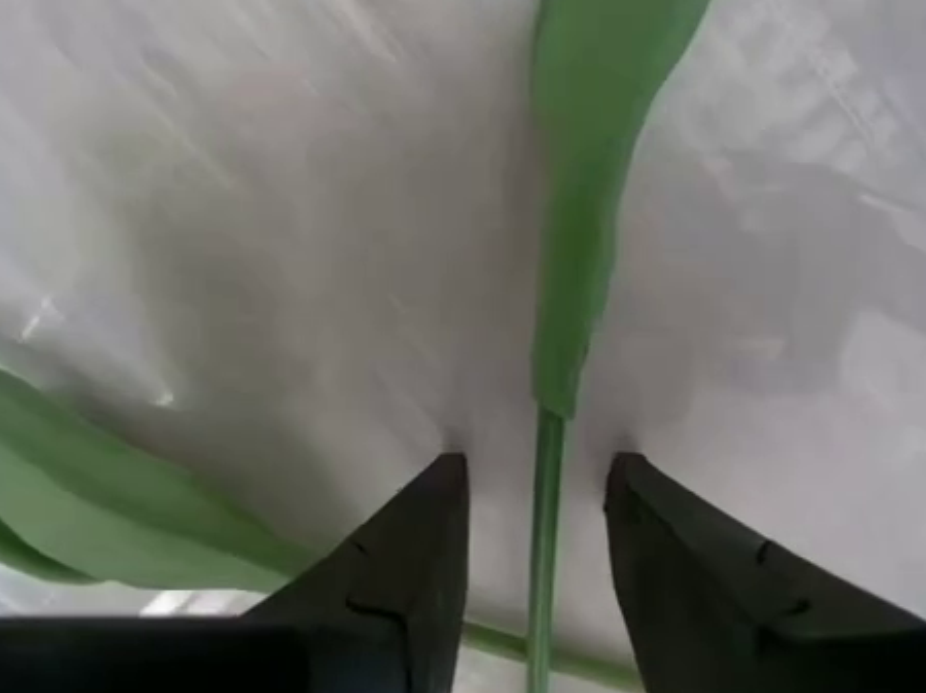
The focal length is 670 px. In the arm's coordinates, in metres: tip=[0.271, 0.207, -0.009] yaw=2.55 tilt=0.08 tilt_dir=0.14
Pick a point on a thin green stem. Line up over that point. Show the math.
Thin green stem: pixel (544, 537)
Going straight down, the gripper lands at: (538, 485)
Offset right in the picture ≈ 0.000 m
Offset up in the picture ≈ -0.006 m
Picture right, in the arm's axes = (cos(yaw), sin(yaw)) = (cos(2.55), sin(2.55)) = (-0.830, 0.558)
Picture up, in the arm's axes = (-sin(yaw), cos(yaw)) = (-0.558, -0.830)
Move = offset right × picture right + offset up × picture up = 0.000 × (-0.830, 0.558) + (-0.006) × (-0.558, -0.830) = (0.003, 0.005) m
New position = tip + move = (0.271, 0.207) + (0.003, 0.005) = (0.274, 0.212) m
Distance to move = √(0.003² + 0.005²) = 0.006 m
Lined up to begin with (within 0.02 m)? 0.006 < 0.02, so yes
